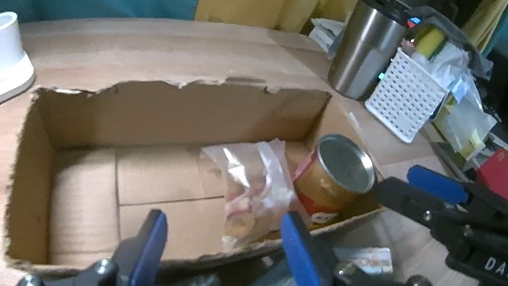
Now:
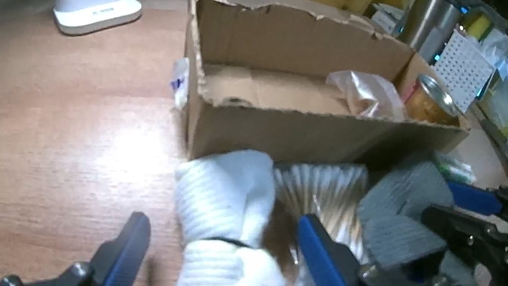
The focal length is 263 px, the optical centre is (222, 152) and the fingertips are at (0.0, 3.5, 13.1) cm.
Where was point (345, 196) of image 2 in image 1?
out of view
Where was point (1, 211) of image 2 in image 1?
out of view
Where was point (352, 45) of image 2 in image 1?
[237, 105]
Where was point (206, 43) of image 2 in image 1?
[62, 133]
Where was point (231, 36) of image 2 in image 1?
[85, 121]
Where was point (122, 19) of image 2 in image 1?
[16, 90]
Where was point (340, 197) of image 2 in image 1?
out of view
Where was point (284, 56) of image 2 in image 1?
[150, 133]
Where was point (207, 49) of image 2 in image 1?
[64, 137]
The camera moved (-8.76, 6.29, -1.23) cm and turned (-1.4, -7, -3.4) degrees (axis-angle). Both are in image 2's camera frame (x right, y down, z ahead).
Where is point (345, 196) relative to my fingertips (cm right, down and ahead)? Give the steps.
In image 1: out of view, so can't triangulate
Estimated depth ≈ 13.9 cm
Right of the camera ≈ 7.1 cm
Down from the camera ≈ 2.6 cm
Offset = (right, down, depth) - fingertips = (7.1, 2.6, 13.9) - (0.0, 3.5, 13.1) = (7.1, -0.9, 0.8) cm
Between the fingers? no
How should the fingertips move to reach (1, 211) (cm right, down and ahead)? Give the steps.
In image 1: out of view, so can't triangulate
Estimated depth ≈ 11.5 cm
Right of the camera ≈ -13.6 cm
Down from the camera ≈ 3.6 cm
Offset = (right, down, depth) - fingertips = (-13.6, 3.6, 11.5) - (0.0, 3.5, 13.1) = (-13.6, 0.1, -1.6) cm
Between the fingers? no
